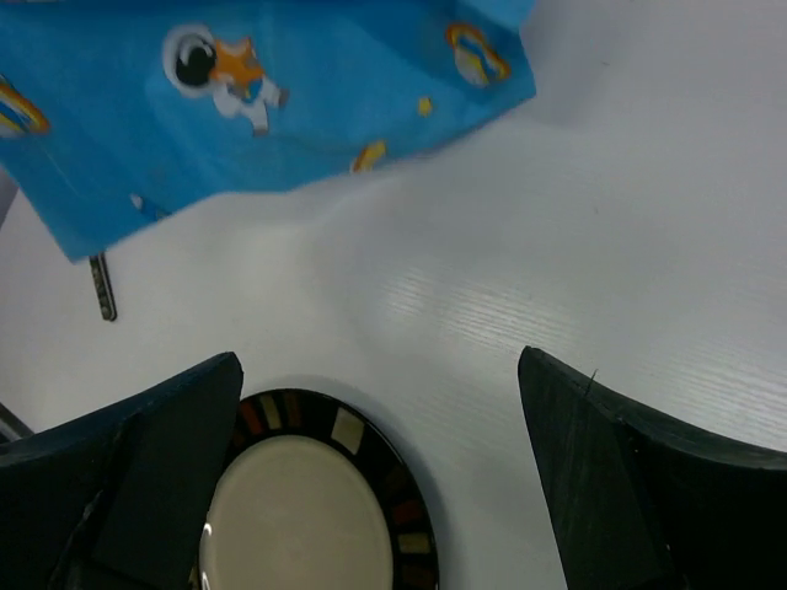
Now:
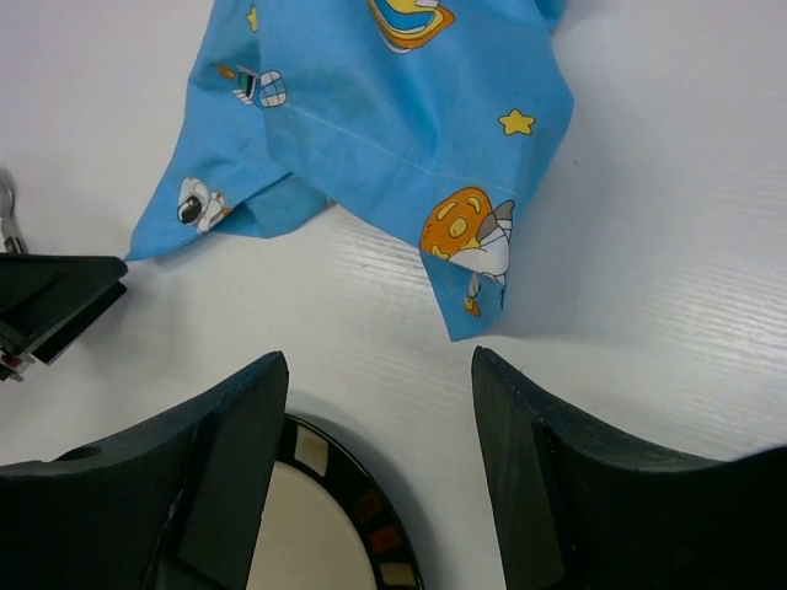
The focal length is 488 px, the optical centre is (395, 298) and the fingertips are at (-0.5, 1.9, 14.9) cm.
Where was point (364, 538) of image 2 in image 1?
[385, 510]
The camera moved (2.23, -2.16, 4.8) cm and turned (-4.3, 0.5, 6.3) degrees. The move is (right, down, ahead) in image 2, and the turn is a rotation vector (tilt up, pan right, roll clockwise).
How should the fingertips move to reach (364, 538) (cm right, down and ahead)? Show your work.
In image 1: (385, 510)
Lens distortion: small
Without the rotation = (385, 510) rotated by (4.3, -0.5, -6.3) degrees = (402, 468)
Shift in y = 468 − 538 = -70 px
Pixels from centre = 468 − 298 = 170 px
Depth = (focal length × move down − pixels from centre × move ahead) / shift = (488 × (-2.16) − 170 × 4.8) / (-70) = (-1054.08 − 816) / (-70) = -1870.08 / (-70) = 26.7 cm
Right of the camera ≈ -1.7 cm
Down from the camera ≈ 13.3 cm
Offset = (right, down, depth) − fingertips = (-1.7, 13.3, 26.7) − (-0.5, 1.9, 14.9) = (-1.2, 11.4, 11.8) cm
Would the fingertips close on that exact spot? no
